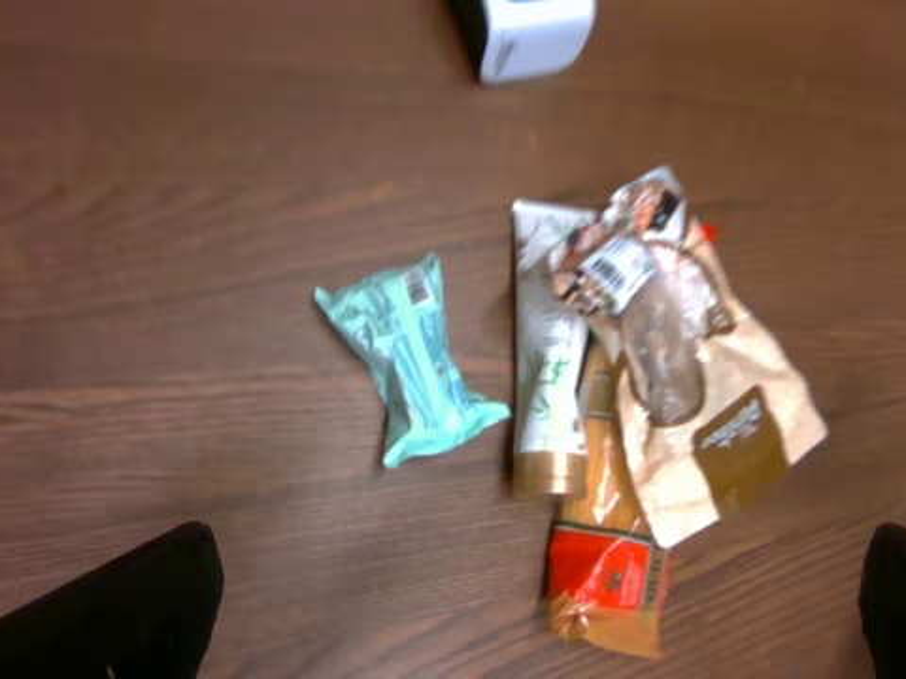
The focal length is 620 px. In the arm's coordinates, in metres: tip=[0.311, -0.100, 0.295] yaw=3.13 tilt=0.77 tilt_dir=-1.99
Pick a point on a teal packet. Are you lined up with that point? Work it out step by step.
Teal packet: pixel (384, 312)
Going straight down, the gripper lands at: (346, 504)
Error right in the image ≈ 0.012 m
Error up in the image ≈ 0.115 m
Image right, in the arm's axes = (cos(yaw), sin(yaw)) = (cos(3.13), sin(3.13)) = (-1.000, 0.012)
Image up, in the arm's axes = (-sin(yaw), cos(yaw)) = (-0.012, -1.000)
Move = error right × image right + error up × image up = 0.012 × (-1.000, 0.012) + 0.115 × (-0.012, -1.000) = (-0.013, -0.115) m
Goal = tip + move = (0.311, -0.100) + (-0.013, -0.115) = (0.298, -0.215) m
Length of the move = √((-0.013)² + (-0.115)²) = 0.116 m
Lined up (within 0.02 m)? 0.116 ≥ 0.02, so no
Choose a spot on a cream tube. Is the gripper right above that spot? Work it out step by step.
Cream tube: pixel (552, 329)
Going straight down, the gripper lands at: (346, 504)
Error right in the image ≈ 0.120 m
Error up in the image ≈ 0.113 m
Image right, in the arm's axes = (cos(yaw), sin(yaw)) = (cos(3.13), sin(3.13)) = (-1.000, 0.012)
Image up, in the arm's axes = (-sin(yaw), cos(yaw)) = (-0.012, -1.000)
Move = error right × image right + error up × image up = 0.120 × (-1.000, 0.012) + 0.113 × (-0.012, -1.000) = (-0.121, -0.112) m
Goal = tip + move = (0.311, -0.100) + (-0.121, -0.112) = (0.190, -0.212) m
Length of the move = √((-0.121)² + (-0.112)²) = 0.165 m
Lined up (within 0.02 m)? 0.165 ≥ 0.02, so no
